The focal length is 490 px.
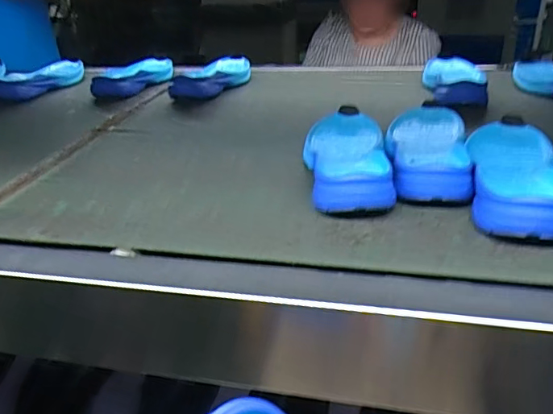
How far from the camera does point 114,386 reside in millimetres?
797

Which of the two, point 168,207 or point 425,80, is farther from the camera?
point 425,80

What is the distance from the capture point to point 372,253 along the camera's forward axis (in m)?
0.416

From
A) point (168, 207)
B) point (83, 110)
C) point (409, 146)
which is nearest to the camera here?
point (168, 207)

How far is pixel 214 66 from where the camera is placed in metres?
0.990

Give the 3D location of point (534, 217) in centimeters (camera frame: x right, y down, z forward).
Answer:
(20.7, 0.9, 39.3)

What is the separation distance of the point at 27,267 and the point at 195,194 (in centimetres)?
19.1

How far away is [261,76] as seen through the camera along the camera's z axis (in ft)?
3.305

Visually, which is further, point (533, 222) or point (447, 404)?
point (447, 404)

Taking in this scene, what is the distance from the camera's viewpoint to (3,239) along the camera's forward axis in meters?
0.471

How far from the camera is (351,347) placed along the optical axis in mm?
909

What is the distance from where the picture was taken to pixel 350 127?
0.634 metres

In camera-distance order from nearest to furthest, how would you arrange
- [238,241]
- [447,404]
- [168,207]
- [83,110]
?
1. [238,241]
2. [168,207]
3. [447,404]
4. [83,110]

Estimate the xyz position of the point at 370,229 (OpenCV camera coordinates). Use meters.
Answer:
(0.086, 0.021, 0.450)

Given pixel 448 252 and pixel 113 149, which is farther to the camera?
pixel 113 149

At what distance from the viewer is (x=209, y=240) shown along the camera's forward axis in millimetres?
455

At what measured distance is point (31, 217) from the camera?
20.08 inches

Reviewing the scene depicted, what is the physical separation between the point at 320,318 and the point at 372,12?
0.969 metres

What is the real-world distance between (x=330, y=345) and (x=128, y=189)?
1.703ft

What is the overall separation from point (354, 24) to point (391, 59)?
0.554ft

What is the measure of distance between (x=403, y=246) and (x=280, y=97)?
52.2 cm

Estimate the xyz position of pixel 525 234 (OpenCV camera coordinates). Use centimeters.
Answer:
(20.2, 2.3, 39.7)

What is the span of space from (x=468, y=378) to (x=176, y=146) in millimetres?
578
